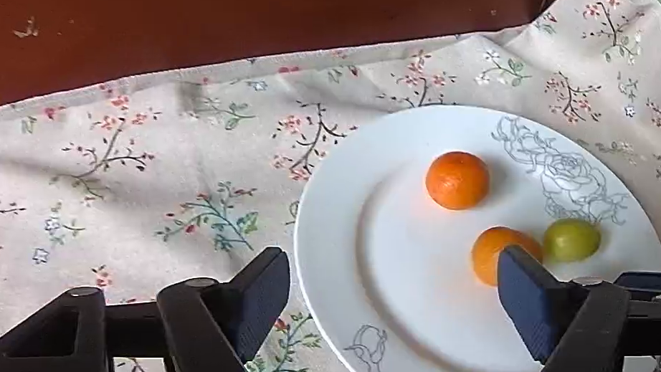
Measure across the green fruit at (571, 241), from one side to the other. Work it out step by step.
Physical span ≈ 2.3 cm
Edge pixels: (570, 217), (573, 262)
Span in the image = sqrt((573 - 570)^2 + (262 - 217)^2) = 45 px
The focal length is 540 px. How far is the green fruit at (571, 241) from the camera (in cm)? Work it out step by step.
Depth = focal length * physical span / span in the image = 540 * 2.3 / 45 = 27.6 cm
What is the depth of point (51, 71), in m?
0.264
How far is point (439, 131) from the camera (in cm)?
32.1
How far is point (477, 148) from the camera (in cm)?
32.1
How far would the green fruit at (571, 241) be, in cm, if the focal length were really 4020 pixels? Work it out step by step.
Depth = focal length * physical span / span in the image = 4020 * 2.3 / 45 = 205.5 cm
